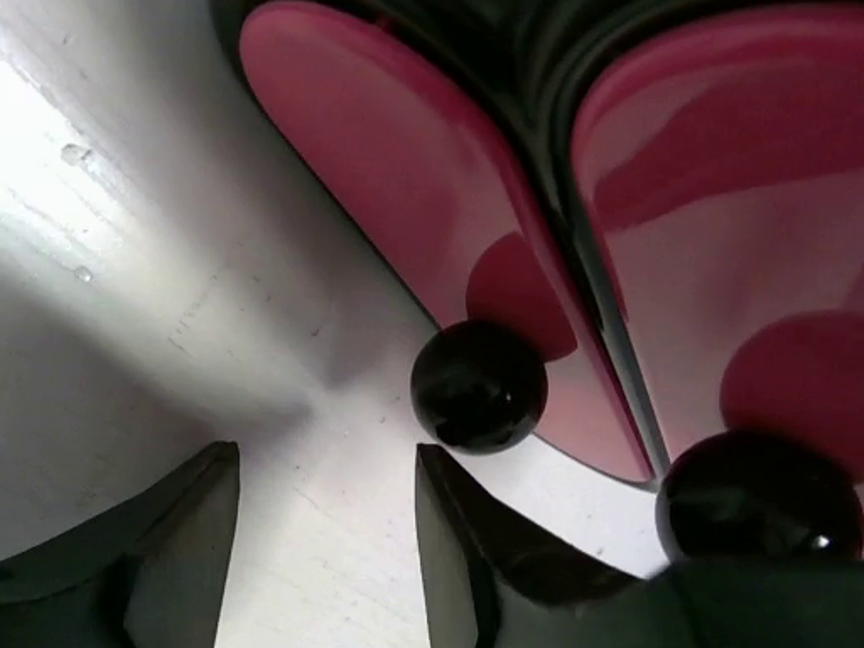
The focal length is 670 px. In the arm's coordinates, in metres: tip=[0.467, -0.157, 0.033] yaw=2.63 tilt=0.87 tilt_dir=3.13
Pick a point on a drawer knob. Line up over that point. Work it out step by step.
Drawer knob: pixel (478, 385)
Spot straight below the gripper: (273, 427)
Gap right in the picture ≈ 0.019 m
Gap up in the picture ≈ 0.021 m
Picture right, in the arm's axes = (cos(yaw), sin(yaw)) = (cos(2.63), sin(2.63)) = (-0.872, 0.490)
Picture up, in the arm's axes = (-sin(yaw), cos(yaw)) = (-0.490, -0.872)
Move = gap right × picture right + gap up × picture up = 0.019 × (-0.872, 0.490) + 0.021 × (-0.490, -0.872) = (-0.027, -0.009) m
Goal = tip + move = (0.467, -0.157) + (-0.027, -0.009) = (0.440, -0.166) m
Length of the move = √((-0.027)² + (-0.009)²) = 0.028 m
Lined up before the move (within 0.02 m)? 0.028 ≥ 0.02, so no
